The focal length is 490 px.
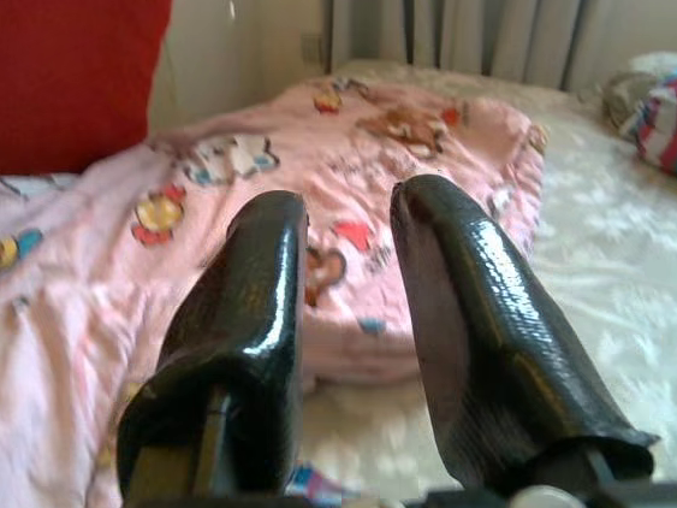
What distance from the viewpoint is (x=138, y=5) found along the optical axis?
740mm

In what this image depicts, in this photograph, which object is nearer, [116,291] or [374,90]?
[116,291]

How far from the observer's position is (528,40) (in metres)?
1.334

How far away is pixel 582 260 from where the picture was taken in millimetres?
721

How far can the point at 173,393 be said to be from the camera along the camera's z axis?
6.9 cm

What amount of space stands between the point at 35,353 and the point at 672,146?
1070 millimetres

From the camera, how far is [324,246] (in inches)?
26.35

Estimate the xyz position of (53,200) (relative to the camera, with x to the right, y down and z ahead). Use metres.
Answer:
(-0.397, -0.074, 0.674)

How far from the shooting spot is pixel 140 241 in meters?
0.678

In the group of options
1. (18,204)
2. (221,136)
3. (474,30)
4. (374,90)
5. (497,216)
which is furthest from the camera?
(474,30)

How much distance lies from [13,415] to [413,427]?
1.143 ft

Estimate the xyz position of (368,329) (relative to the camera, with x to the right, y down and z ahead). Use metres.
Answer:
(0.028, 0.072, 0.466)

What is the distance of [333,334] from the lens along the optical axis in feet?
1.533

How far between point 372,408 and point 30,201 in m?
0.528

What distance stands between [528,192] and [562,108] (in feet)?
1.705

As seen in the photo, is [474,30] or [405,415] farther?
[474,30]

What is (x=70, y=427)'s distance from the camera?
1.326 ft

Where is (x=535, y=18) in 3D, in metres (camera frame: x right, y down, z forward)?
(0.539, -0.643, 1.306)

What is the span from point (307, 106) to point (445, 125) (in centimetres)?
31.2

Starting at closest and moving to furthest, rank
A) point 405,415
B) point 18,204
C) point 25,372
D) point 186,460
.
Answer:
point 186,460 → point 25,372 → point 405,415 → point 18,204

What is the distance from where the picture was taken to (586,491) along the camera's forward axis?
2.41 inches

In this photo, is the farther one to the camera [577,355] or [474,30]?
[474,30]

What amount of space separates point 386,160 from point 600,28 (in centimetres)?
81.3
